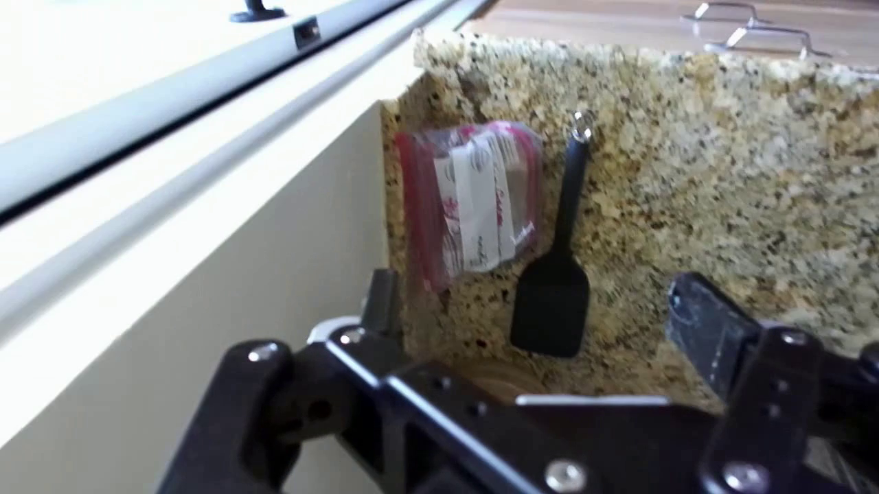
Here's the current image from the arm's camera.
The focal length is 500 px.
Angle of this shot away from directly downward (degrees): 36
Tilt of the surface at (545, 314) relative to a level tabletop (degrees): 4
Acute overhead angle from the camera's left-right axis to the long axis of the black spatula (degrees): 90
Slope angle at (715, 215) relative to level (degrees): 0
